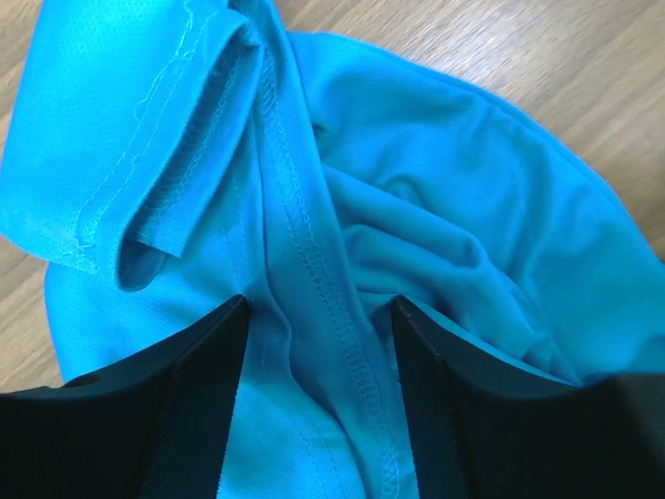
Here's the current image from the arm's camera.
camera to the spot at <303, 207> distance pls -> ~0.136 meters
Let me know the depth of the spot at <355, 200>. -> ~0.146 meters
How far is the spot at <303, 207> to the spot at <471, 117>? -> ~0.070 meters
What depth would a depth sensor at the camera report for the spot at <471, 117>? -> ~0.148 meters
What's the camera depth reading for the spot at <386, 59>? -> ~0.137 meters
What's the depth of the spot at <609, 224> in this frame? -> ~0.145 meters
i need the depth for the spot at <542, 151> -> ~0.147 meters
depth from camera for the spot at <369, 460> -> ~0.152 meters
